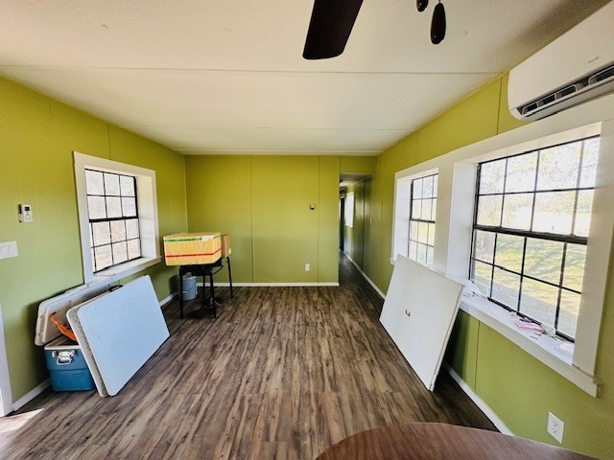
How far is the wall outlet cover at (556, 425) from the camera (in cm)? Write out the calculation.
Edge pixels: (549, 411), (561, 443)
True size ≈ 18.2 cm
Size in pixels = √((561 − 549)² + (443 − 411)²) = 34 px
Focal length ≈ 240 px
Distance = focal length × true size ÷ size in pixels = 240 × 18.2 ÷ 34 = 128.5 cm
